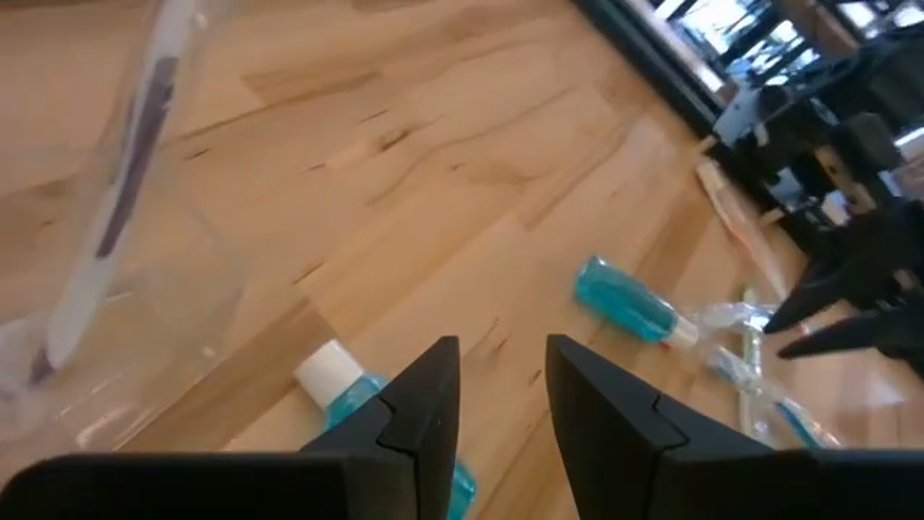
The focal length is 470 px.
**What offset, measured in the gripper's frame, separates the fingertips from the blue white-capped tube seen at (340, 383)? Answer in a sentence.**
The three-part move needed to put the fingertips on the blue white-capped tube seen at (340, 383) is 6.4 cm left, 6.0 cm down and 7.2 cm forward.

